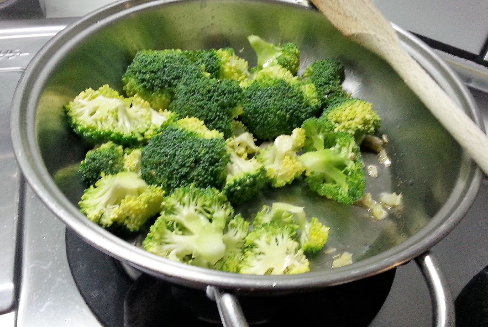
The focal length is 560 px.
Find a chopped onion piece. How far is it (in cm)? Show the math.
Position in the image: (373, 207)
Endpoints: (362, 197), (385, 217)
Apparent size = √((385 − 362)² + (217 − 197)²) = 30 px
True size ≈ 1.8 cm
Distance = focal length × true size ÷ apparent size = 560 × 1.8 ÷ 30 = 33.6 cm
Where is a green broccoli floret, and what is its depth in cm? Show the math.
Position in the image: (113, 116)
Endpoints: (66, 111), (175, 117)
Apparent size = √((175 − 66)² + (117 − 111)²) = 109 px
True size ≈ 6.3 cm
Distance = focal length × true size ÷ apparent size = 560 × 6.3 ÷ 109 = 32.4 cm
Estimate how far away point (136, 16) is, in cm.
34.7
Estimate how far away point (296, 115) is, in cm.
34.9
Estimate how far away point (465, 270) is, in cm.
30.8
